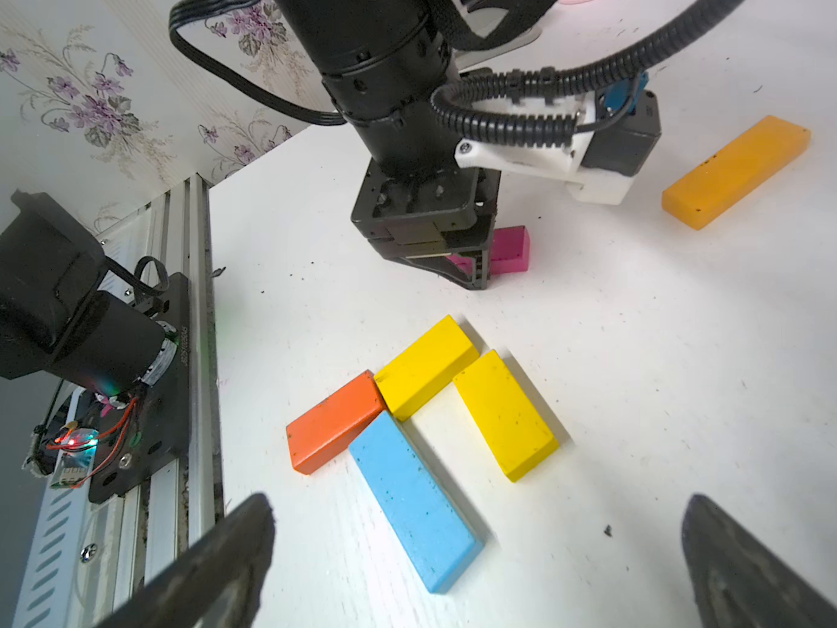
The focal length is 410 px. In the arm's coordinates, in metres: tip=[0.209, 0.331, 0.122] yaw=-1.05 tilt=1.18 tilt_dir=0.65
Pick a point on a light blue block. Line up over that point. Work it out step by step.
Light blue block: pixel (412, 503)
Spot straight below the gripper: (551, 580)
Error right in the image: about -0.063 m
Error up in the image: about 0.029 m
Image right, in the arm's axes = (cos(yaw), sin(yaw)) = (cos(-1.05), sin(-1.05)) = (0.498, -0.867)
Image up, in the arm's axes = (-sin(yaw), cos(yaw)) = (0.867, 0.498)
Move = error right * image right + error up * image up = -0.063 * (0.498, -0.867) + 0.029 * (0.867, 0.498) = (-0.006, 0.069) m
Goal = tip + move = (0.209, 0.331) + (-0.006, 0.069) = (0.203, 0.400) m
Distance to move = sqrt((-0.006)^2 + 0.069^2) = 0.069 m
Lined up already (within 0.02 m)? 0.069 >= 0.02, so no
